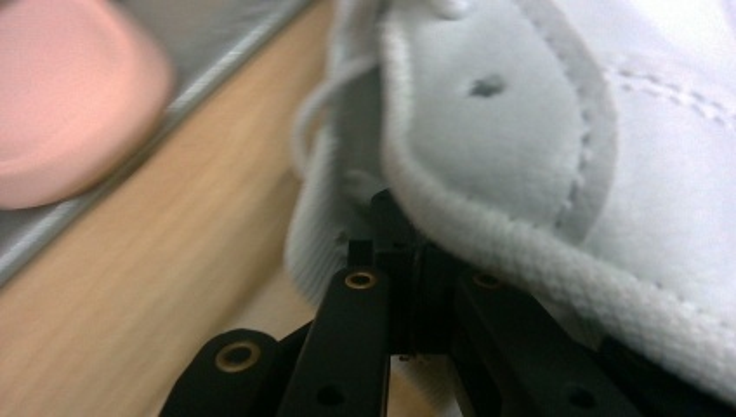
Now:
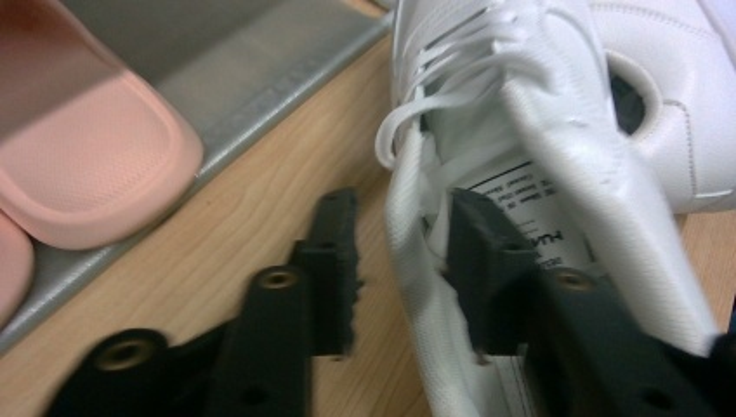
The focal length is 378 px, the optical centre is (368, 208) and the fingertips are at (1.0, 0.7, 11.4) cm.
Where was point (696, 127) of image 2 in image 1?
out of view
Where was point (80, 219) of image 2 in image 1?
[11, 169]
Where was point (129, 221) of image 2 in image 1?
[76, 170]
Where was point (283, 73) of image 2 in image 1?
out of view
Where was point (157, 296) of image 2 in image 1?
[127, 264]
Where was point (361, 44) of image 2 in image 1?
out of view
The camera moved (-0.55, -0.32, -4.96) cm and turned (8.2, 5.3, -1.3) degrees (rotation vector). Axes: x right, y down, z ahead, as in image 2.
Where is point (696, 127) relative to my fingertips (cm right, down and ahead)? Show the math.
Match in image 1: out of view, so can't triangulate
Estimated depth: about 16.6 cm
Right of the camera: about 14.6 cm
Down from the camera: about -3.6 cm
Offset = (right, down, depth) - fingertips = (14.6, -3.6, 16.6) - (1.0, 0.7, 11.4) = (13.6, -4.3, 5.2) cm
Is that point where the fingertips would close? no
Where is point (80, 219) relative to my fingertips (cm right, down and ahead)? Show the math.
Match in image 1: (11, 169)
Lens distortion: small
Corrected for the turn = (11, 169) rotated by (-8.2, -5.3, 1.3) degrees = (-58, 213)
Shift in x = -58 - 80 = -138 px
Pixels from centre = -58 - 368 = -426 px
Depth = (focal length * move right - pixels from centre * move ahead) / shift = (378 * (-0.55) - (-426) * (-4.96)) / (-138) = (-207.9 - 2112.96) / (-138) = -2320.86 / (-138) = 16.8 cm
Right of the camera = (x - centre x) * depth / focal length = (80 - 368) * 16.8 / 378 = -12.8 cm
Down from the camera = (y - centre y) * depth / focal length = (219 - 208) * 16.8 / 378 = 0.5 cm
Offset = (right, down, depth) - fingertips = (-12.8, 0.5, 16.8) - (1.0, 0.7, 11.4) = (-13.8, -0.2, 5.4) cm
Is that point where the fingertips would close? no
